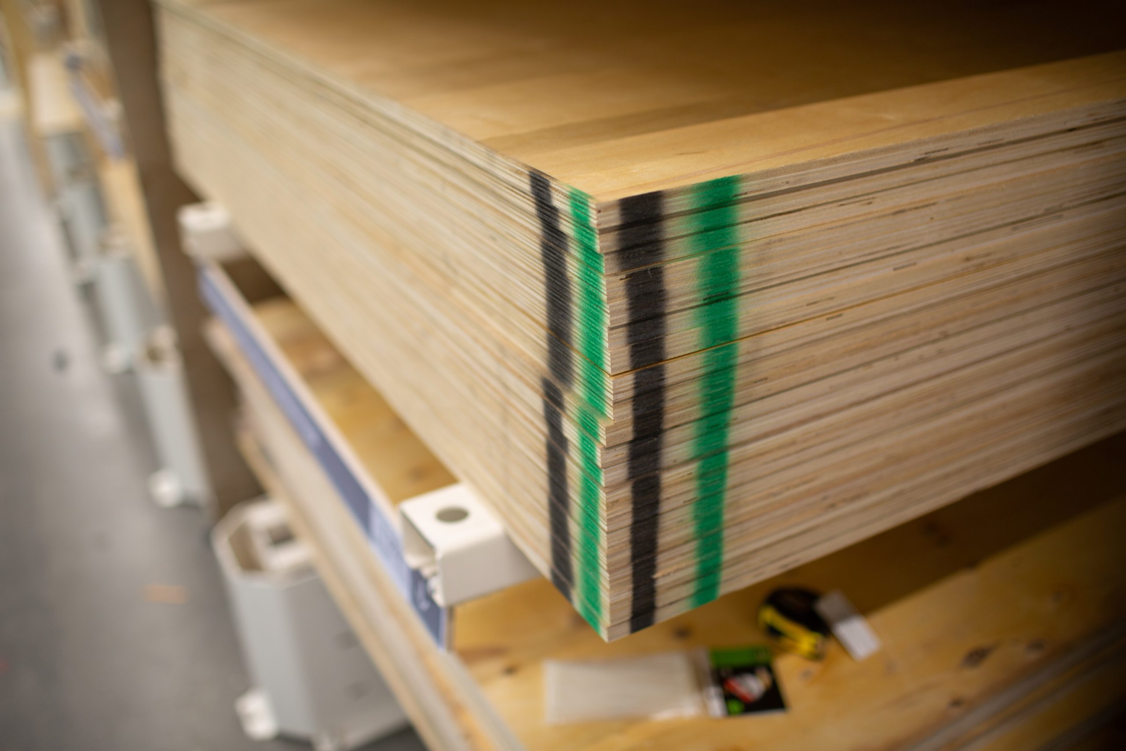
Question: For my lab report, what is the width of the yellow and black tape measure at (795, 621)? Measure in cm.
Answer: 7.7 centimeters.

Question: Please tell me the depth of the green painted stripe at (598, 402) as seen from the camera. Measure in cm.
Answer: 74.2 centimeters.

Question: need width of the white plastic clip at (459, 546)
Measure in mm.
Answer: 74 millimeters.

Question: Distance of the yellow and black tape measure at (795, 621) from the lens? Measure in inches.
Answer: 44.1 inches.

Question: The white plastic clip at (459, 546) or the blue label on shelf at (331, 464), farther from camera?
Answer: The blue label on shelf.

